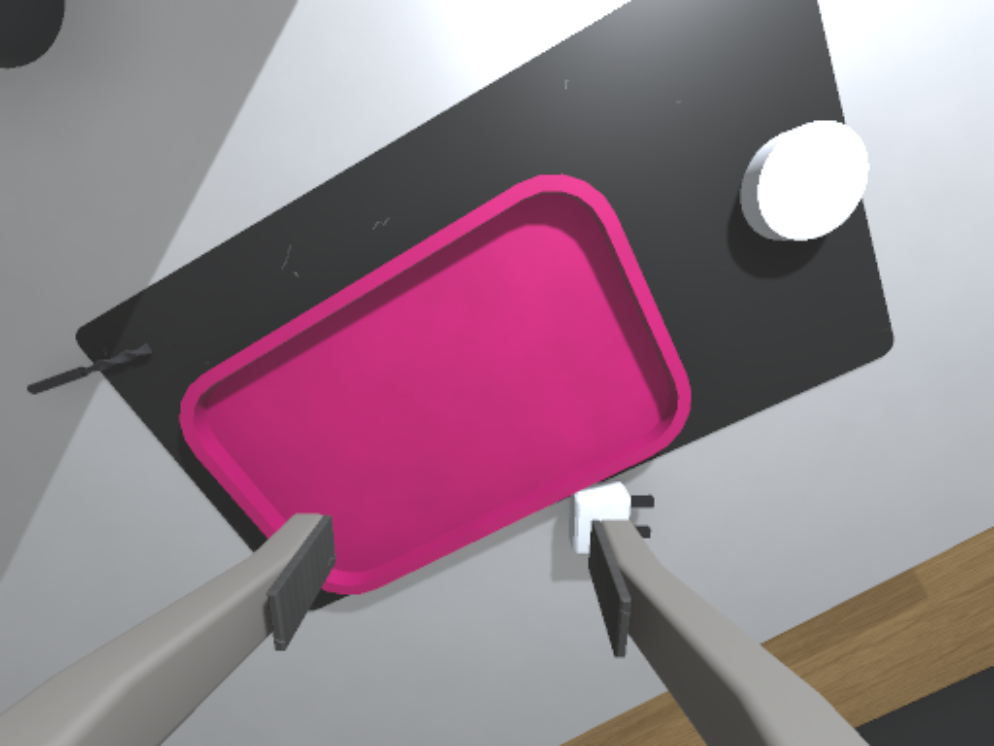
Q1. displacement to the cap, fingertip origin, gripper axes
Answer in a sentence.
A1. The cap is 15.4 centimeters to the right, 11.3 centimeters up and 11.3 centimeters forward.

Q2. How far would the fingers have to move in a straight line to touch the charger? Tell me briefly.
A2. About 14.8 centimeters from the charger.

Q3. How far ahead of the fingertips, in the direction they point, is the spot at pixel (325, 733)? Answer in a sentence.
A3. I'd say 14.3 centimeters.

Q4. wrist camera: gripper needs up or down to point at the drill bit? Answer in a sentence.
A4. That's a move up.

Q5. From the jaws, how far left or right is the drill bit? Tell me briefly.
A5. Probably 21.8 centimeters to the left.

